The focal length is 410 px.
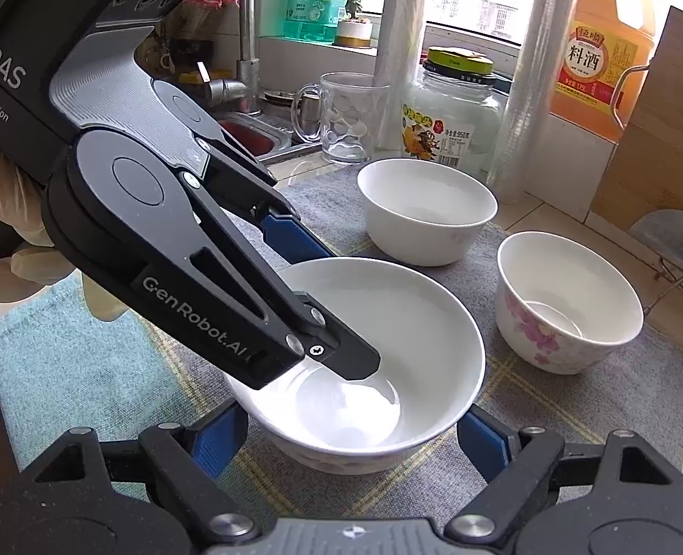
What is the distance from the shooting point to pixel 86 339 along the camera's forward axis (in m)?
0.230

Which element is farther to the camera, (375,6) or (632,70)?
(375,6)

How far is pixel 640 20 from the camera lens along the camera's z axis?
0.291 metres

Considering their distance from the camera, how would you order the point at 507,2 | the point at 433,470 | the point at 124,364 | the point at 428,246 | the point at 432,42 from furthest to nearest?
1. the point at 432,42
2. the point at 507,2
3. the point at 428,246
4. the point at 124,364
5. the point at 433,470

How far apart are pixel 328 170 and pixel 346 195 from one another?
2.71 inches

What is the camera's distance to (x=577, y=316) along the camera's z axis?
0.267 m

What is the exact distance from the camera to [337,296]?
0.593 ft

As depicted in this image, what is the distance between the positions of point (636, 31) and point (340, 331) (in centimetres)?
45.3

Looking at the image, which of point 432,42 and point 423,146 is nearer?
point 423,146

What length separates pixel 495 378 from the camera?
9.26 inches

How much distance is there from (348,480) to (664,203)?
34.2 centimetres

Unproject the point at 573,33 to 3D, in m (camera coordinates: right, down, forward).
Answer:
(0.252, -0.278, 0.342)

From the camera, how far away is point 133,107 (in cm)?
11.3

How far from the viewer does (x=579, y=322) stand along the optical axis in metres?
0.265

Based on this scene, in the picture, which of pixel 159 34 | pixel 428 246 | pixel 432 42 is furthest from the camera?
pixel 159 34

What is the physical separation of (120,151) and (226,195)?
0.255 feet

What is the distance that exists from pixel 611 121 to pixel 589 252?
21.2cm

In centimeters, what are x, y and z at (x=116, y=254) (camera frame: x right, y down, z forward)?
(-4.8, -0.6, 7.8)

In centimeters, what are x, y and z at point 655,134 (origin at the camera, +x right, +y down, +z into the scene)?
(28.2, -13.8, 27.5)

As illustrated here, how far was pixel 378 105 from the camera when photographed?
1.382ft

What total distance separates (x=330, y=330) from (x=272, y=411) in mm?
38

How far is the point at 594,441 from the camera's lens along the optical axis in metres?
0.200

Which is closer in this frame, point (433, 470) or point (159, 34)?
point (433, 470)
